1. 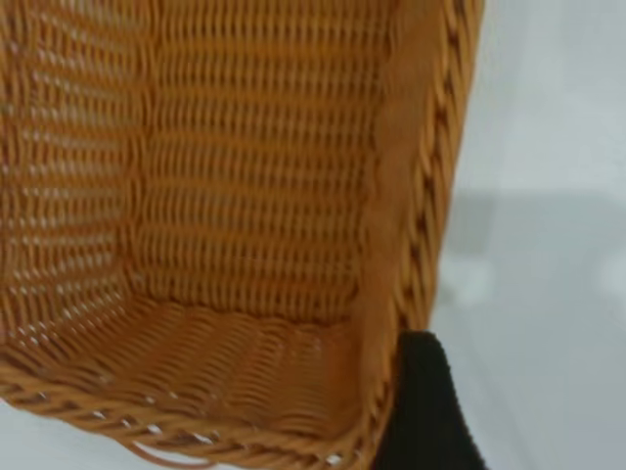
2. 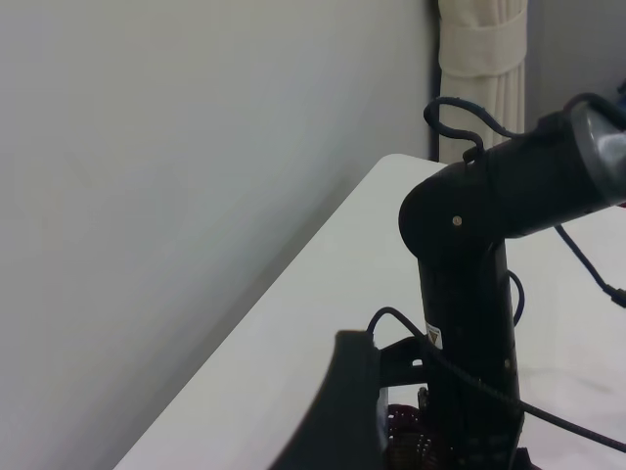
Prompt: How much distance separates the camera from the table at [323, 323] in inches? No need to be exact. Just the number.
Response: 31

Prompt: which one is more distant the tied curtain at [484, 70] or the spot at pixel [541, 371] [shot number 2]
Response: tied curtain at [484, 70]

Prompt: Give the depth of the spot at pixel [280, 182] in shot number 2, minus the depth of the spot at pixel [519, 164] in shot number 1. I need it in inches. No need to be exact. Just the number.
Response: 27

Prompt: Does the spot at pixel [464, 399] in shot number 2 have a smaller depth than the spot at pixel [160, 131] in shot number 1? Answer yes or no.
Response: No.

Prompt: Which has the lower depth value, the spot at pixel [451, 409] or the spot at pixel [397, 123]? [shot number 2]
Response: spot at pixel [451, 409]

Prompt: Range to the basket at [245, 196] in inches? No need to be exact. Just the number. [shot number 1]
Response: 12

